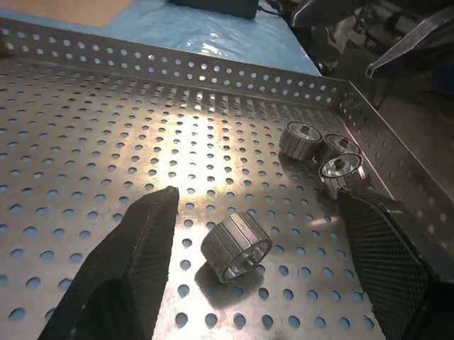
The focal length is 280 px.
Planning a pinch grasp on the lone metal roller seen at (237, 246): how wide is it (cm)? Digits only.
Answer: 3.5
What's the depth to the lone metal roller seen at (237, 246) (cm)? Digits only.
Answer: 14.3
